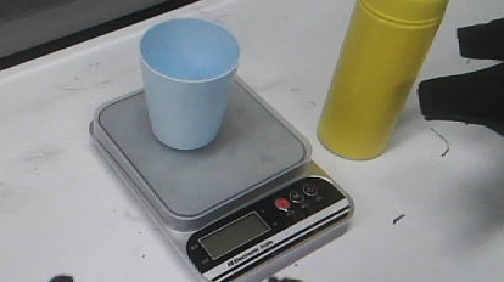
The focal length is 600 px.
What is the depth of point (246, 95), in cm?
52.9
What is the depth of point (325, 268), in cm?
45.6
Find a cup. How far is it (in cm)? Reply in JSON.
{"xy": [188, 54], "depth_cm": 46.4}
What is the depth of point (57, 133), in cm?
54.2
